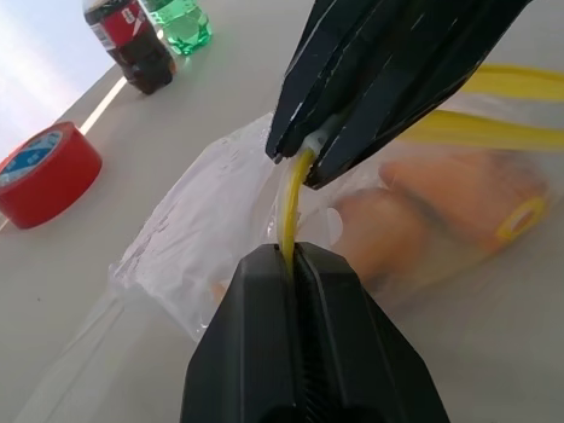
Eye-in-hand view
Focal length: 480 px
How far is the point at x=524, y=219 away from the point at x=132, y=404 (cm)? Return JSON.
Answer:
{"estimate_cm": 19.2}
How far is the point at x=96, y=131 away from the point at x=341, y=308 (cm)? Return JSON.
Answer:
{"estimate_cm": 53.5}
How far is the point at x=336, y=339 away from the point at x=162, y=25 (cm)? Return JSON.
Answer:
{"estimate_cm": 57.0}
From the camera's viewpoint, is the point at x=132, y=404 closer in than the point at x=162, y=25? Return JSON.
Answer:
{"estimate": true}
